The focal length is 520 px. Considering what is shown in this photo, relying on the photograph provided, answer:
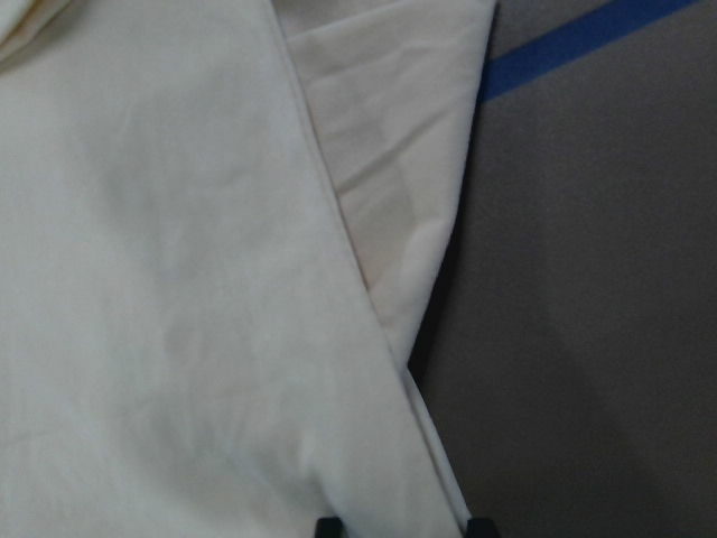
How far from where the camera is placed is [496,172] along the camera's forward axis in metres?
0.15

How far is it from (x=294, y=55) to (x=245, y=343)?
9.1 centimetres

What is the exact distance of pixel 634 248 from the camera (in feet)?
0.47

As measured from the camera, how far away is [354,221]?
15.6 centimetres

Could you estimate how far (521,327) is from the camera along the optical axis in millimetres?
150

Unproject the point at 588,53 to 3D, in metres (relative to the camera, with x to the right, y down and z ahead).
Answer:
(0.063, -0.059, 0.142)

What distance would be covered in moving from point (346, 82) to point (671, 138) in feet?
0.30

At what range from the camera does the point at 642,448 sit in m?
0.14

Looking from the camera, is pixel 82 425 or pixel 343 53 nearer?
pixel 343 53

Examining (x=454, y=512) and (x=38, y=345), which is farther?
(x=38, y=345)

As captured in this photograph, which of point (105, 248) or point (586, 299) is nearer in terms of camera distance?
point (586, 299)

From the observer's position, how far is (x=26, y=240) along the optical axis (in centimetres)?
18.9

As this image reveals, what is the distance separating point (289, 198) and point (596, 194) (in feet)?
0.29

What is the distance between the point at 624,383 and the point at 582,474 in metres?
0.03

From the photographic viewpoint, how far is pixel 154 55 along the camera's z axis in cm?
17.3

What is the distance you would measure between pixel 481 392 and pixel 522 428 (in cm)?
1.5

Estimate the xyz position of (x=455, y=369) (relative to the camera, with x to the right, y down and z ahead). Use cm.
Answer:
(2.9, 3.1, 15.6)

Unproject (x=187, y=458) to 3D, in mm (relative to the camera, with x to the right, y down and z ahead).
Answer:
(-57, 63, 171)

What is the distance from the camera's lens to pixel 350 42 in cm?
15.6

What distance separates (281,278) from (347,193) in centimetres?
3.3

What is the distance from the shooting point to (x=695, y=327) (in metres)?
0.14
